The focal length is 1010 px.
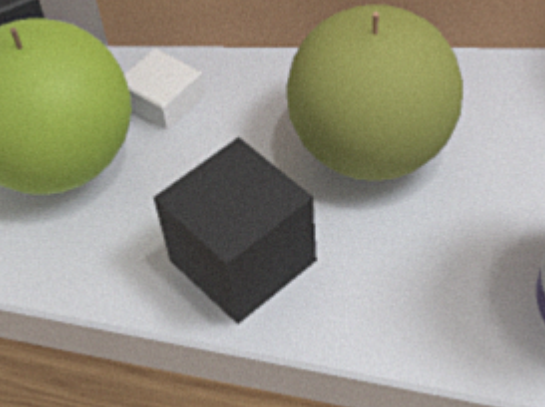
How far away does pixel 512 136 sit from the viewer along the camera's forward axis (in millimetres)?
468

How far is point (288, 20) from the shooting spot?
499 mm

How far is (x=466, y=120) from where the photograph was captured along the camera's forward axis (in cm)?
47.6

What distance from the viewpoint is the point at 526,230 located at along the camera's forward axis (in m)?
0.435

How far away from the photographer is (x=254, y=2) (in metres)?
0.492

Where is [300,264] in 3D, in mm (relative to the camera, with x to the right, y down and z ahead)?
(12, 25, 424)

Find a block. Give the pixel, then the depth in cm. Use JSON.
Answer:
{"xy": [238, 228], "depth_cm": 39.1}

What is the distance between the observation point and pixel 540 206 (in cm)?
44.2

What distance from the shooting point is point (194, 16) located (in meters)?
0.502

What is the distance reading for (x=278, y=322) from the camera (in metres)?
0.416
